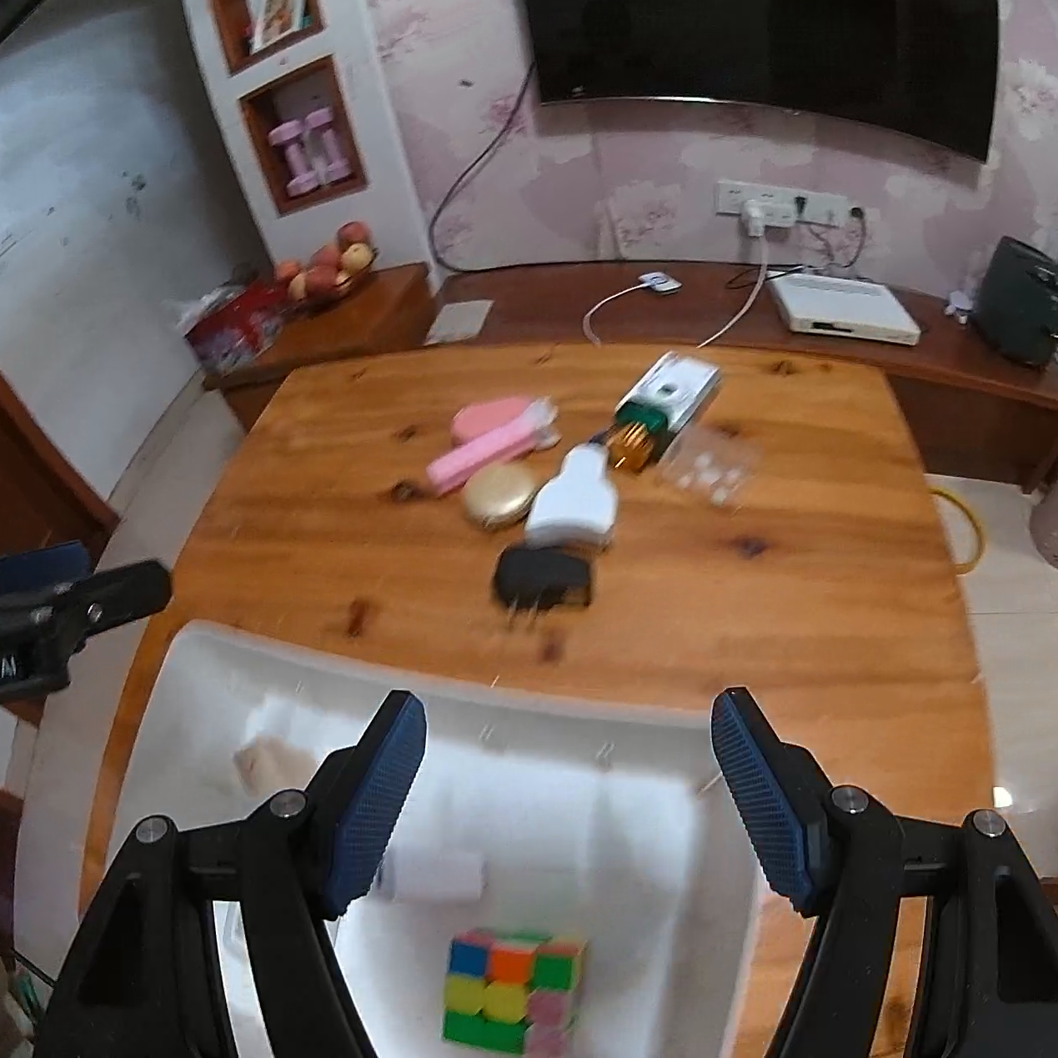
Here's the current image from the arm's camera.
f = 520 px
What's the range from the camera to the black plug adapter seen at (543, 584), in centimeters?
30.1
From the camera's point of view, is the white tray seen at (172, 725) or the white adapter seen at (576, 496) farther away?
white adapter
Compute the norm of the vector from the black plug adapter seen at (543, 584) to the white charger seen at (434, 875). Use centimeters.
17.5
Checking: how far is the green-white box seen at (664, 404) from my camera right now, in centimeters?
38.0
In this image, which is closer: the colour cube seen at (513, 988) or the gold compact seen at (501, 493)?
colour cube
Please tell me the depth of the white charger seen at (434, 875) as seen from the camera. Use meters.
0.217
